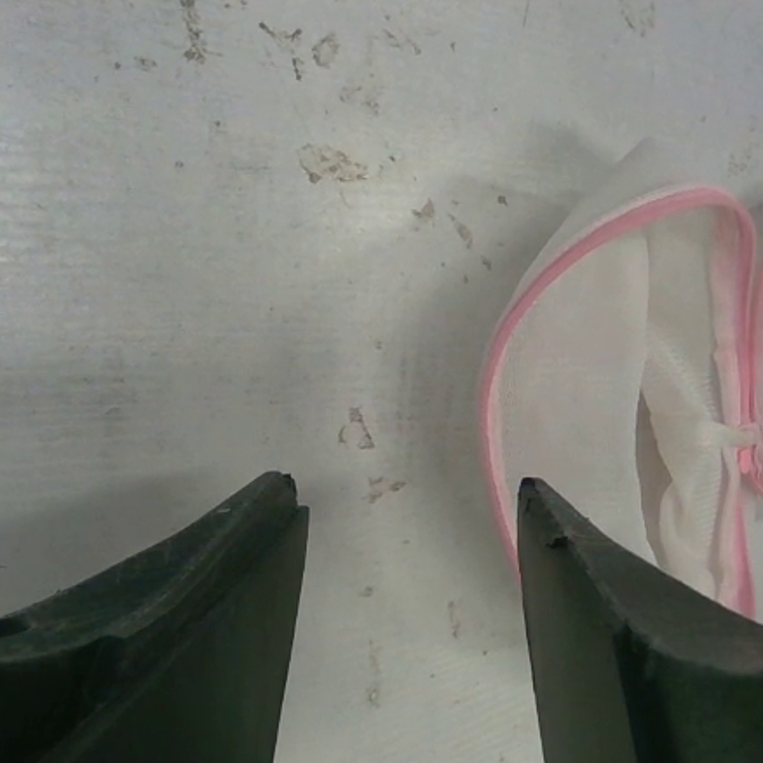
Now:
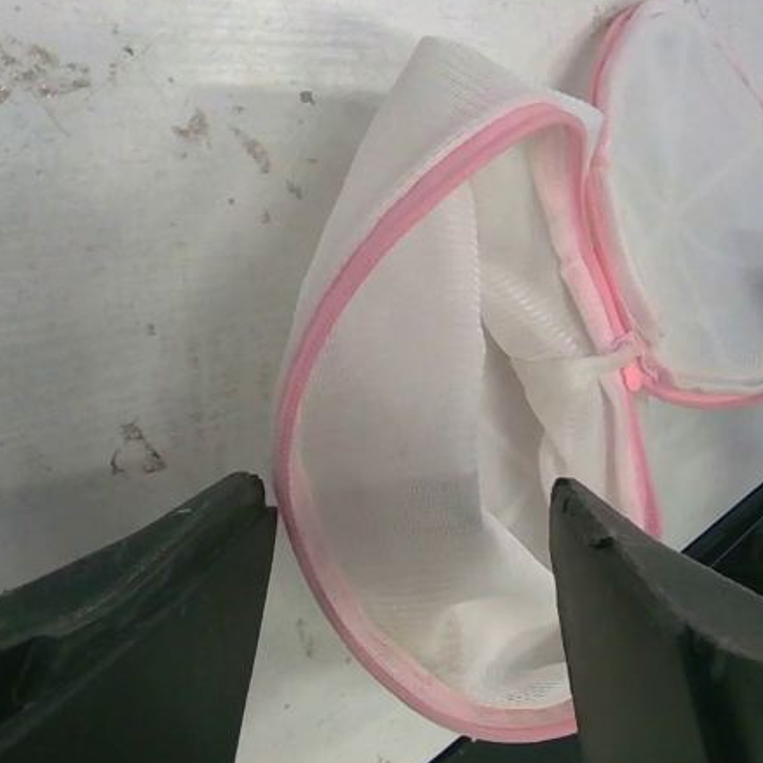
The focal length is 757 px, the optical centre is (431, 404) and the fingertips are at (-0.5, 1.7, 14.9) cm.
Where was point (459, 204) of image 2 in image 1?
[639, 252]
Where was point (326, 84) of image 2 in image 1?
[516, 192]
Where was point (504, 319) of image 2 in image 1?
[656, 375]
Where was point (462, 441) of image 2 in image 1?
[602, 458]
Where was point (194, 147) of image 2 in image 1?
[424, 224]
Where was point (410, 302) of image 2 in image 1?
[588, 311]
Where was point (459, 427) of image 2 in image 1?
[601, 444]
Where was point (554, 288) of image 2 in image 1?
[705, 364]
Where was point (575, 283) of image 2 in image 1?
[723, 367]
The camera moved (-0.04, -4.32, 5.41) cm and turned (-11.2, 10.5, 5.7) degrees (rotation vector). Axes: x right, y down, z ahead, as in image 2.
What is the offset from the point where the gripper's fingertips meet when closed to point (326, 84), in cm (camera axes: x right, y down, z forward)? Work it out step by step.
Same point in image 1: (516, 192)
Lens distortion: small
With the camera's turn undone = (516, 192) rotated by (11.2, -10.5, -5.7) degrees = (347, 20)
Shift in y = 20 − 84 = -64 px
Pixels from centre = 20 − 404 = -384 px
Depth = (focal length × move down − pixels from centre × move ahead) ÷ shift = (757 × (-4.32) − (-384) × 5.41) ÷ (-64) = (-3270.24 − (-2077.44)) ÷ (-64) = -1192.8 ÷ (-64) = 18.6 cm
Right of the camera = (x − centre x) × depth ÷ focal length = (326 − 431) × 18.6 ÷ 757 = -2.6 cm
Down from the camera = (y − centre y) × depth ÷ focal length = (84 − 404) × 18.6 ÷ 757 = -7.9 cm
From the fingertips = (right, down, depth) − fingertips = (-2.6, -7.9, 18.6) − (-0.5, 1.7, 14.9) = (-2.1, -9.6, 3.7) cm
Between the fingers? no
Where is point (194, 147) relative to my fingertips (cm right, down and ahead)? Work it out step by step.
Same point in image 1: (424, 224)
Lens distortion: small
With the camera's turn undone = (424, 224) rotated by (11.2, -10.5, -5.7) degrees = (250, 61)
Shift in y = 61 − 147 = -86 px
Pixels from centre = 61 − 404 = -343 px
Depth = (focal length × move down − pixels from centre × move ahead) ÷ shift = (757 × (-4.32) − (-343) × 5.41) ÷ (-86) = (-3270.24 − (-1855.63)) ÷ (-86) = -1414.61 ÷ (-86) = 16.4 cm
Right of the camera = (x − centre x) × depth ÷ focal length = (194 − 431) × 16.4 ÷ 757 = -5.1 cm
Down from the camera = (y − centre y) × depth ÷ focal length = (147 − 404) × 16.4 ÷ 757 = -5.6 cm
From the fingertips = (right, down, depth) − fingertips = (-5.1, -5.6, 16.4) − (-0.5, 1.7, 14.9) = (-4.6, -7.3, 1.5) cm
Between the fingers? no
